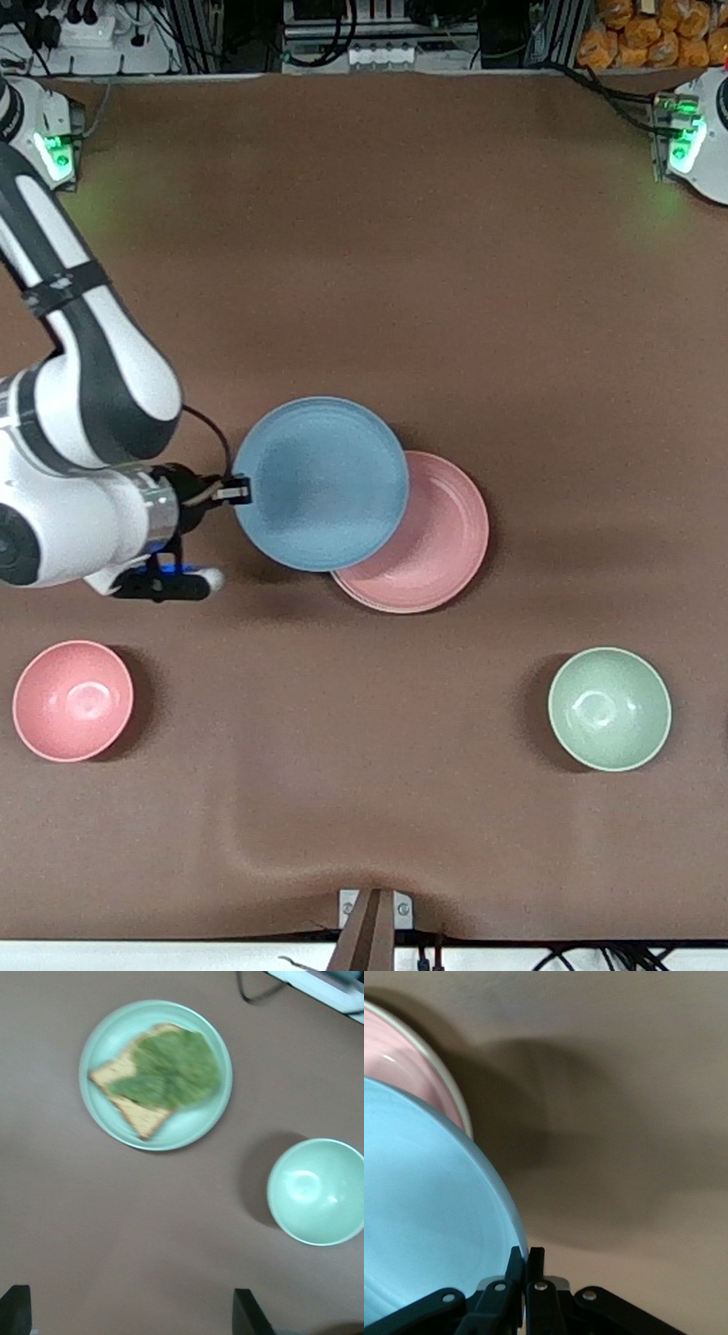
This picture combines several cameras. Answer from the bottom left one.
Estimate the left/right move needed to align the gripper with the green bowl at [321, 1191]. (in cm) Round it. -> Estimate: 24 centimeters to the right.
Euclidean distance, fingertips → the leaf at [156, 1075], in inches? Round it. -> The fingertips are 13 inches from the leaf at [156, 1075].
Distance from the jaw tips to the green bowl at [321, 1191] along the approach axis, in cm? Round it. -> Around 30 centimeters to go.
